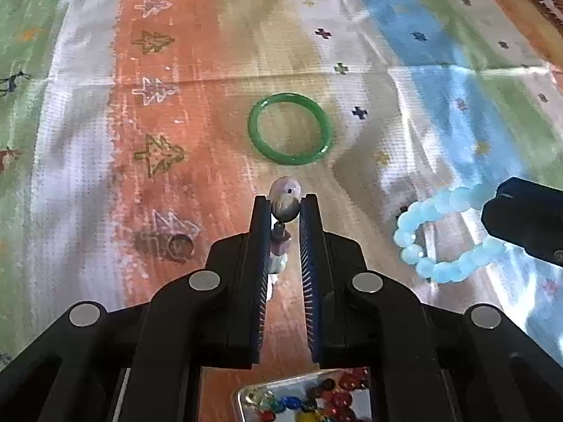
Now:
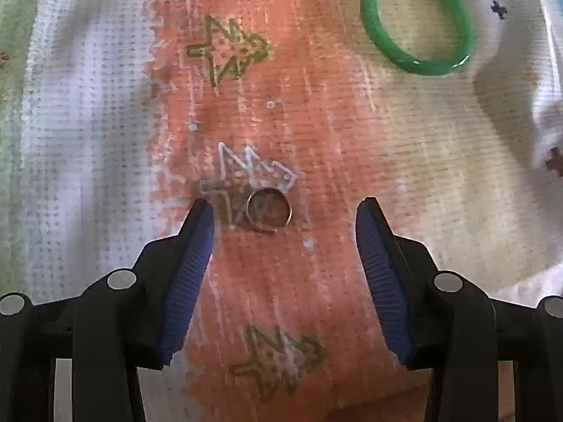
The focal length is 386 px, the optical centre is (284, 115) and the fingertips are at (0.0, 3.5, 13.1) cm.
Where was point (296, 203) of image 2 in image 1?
[199, 245]
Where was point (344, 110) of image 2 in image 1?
[232, 190]
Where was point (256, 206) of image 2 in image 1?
[175, 246]
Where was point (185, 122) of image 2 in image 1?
[132, 197]
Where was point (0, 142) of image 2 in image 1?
[16, 204]
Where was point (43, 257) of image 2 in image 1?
[43, 273]
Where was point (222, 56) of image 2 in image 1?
[155, 159]
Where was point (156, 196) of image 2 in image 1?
[114, 239]
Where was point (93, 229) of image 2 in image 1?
[75, 256]
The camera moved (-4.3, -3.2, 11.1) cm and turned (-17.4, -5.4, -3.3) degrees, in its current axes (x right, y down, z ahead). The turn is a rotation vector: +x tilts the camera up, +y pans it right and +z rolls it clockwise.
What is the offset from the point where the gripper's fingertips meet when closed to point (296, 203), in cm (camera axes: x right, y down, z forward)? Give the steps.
Same point in image 1: (199, 245)
Lens distortion: too large to triangulate
Estimated depth ≈ 17.0 cm
Right of the camera = (x - centre x) · depth / focal length = (296 - 284) · 17.0 / 386 = 0.5 cm
Down from the camera = (y - centre y) · depth / focal length = (203 - 115) · 17.0 / 386 = 3.9 cm
Offset = (right, down, depth) - fingertips = (0.5, 3.9, 17.0) - (0.0, 3.5, 13.1) = (0.5, 0.4, 3.9) cm
Between the fingers? no
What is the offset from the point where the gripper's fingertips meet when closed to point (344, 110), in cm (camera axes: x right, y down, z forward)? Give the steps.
Same point in image 1: (232, 190)
Lens distortion: small
With the camera's turn undone = (232, 190) rotated by (17.4, 5.4, 3.3) degrees = (269, 70)
Shift in x = 269 - 344 = -75 px
Pixels from centre = 269 - 284 = -15 px
Depth = (focal length · move right - pixels from centre · move ahead) / shift = (386 · (-4.3) - (-15) · 11.1) / (-75) = (-1659.8 - (-166.5)) / (-75) = -1493.3 / (-75) = 19.9 cm
Right of the camera = (x - centre x) · depth / focal length = (344 - 284) · 19.9 / 386 = 3.1 cm
Down from the camera = (y - centre y) · depth / focal length = (110 - 115) · 19.9 / 386 = -0.3 cm
Offset = (right, down, depth) - fingertips = (3.1, -0.3, 19.9) - (0.0, 3.5, 13.1) = (3.1, -3.8, 6.8) cm
Between the fingers? no
